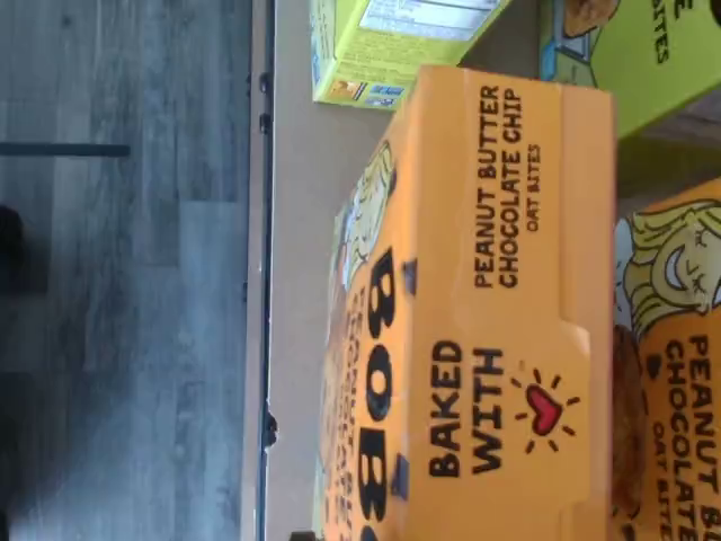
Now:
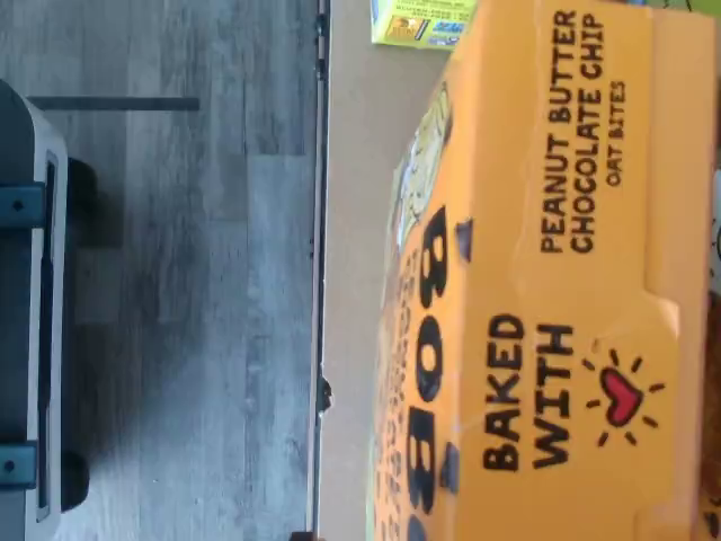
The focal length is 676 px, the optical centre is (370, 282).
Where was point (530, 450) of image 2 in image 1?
[469, 458]
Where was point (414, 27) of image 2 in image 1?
[352, 89]
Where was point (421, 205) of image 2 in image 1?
[368, 247]
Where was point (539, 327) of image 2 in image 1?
[474, 351]
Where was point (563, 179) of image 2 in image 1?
[491, 226]
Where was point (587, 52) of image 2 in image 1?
[508, 120]
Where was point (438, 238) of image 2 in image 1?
[386, 275]
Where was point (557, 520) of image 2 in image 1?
[493, 519]
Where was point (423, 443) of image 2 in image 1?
[374, 459]
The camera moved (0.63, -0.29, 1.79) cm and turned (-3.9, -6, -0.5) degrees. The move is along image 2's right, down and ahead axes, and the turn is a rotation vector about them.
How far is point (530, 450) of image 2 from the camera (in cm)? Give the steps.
Match in image 1: (469, 458)
Lens distortion: small
Corrected for the turn = (469, 458) rotated by (3.9, 6, 0.5) degrees = (539, 414)
Disparity in y = 414 - 450 = -36 px
Pixels from centre = 414 - 282 = 132 px
Depth = (focal length × move down - pixels from centre × move ahead) / disparity = (676 × (-0.29) - 132 × 1.79) / (-36) = (-196.04 - 236.28) / (-36) = -432.32 / (-36) = 12.0 cm
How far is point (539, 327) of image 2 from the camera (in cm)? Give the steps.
Match in image 1: (474, 351)
Lens distortion: small
Corrected for the turn = (474, 351) rotated by (3.9, 6, 0.5) degrees = (547, 307)
Disparity in y = 307 - 327 = -20 px
Pixels from centre = 307 - 282 = 25 px
Depth = (focal length × move down - pixels from centre × move ahead) / disparity = (676 × (-0.29) - 25 × 1.79) / (-20) = (-196.04 - 44.75) / (-20) = -240.79 / (-20) = 12.0 cm
